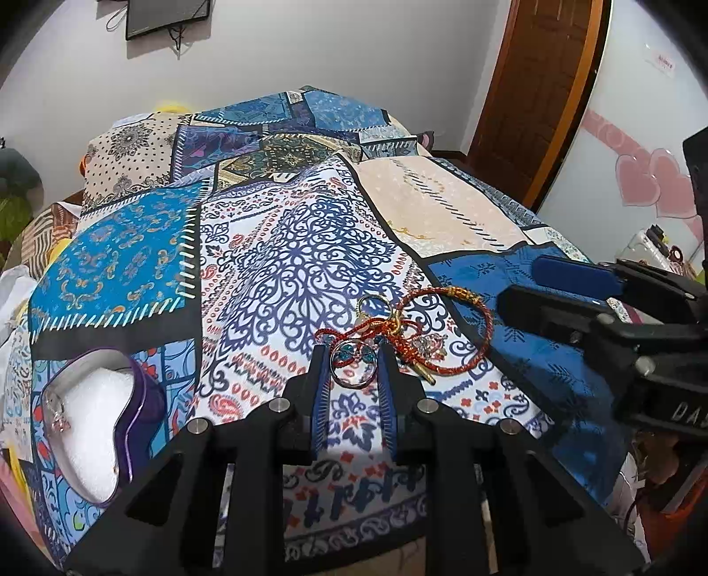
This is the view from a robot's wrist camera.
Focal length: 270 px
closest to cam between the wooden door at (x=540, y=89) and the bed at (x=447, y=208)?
I'd say the bed.

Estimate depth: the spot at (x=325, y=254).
16.6 centimetres.

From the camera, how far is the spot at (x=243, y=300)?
Somewhere near 14.7 centimetres.

